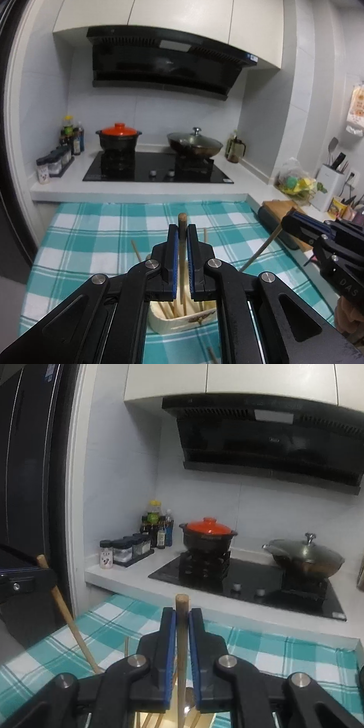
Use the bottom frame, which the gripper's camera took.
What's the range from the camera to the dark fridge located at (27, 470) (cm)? About 87.4 centimetres.
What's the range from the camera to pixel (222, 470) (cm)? About 117.6 centimetres.
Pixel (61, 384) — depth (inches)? About 26.7 inches.
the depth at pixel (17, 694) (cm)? About 34.3 centimetres.
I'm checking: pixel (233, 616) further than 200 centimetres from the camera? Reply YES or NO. NO.
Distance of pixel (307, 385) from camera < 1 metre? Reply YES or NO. YES.
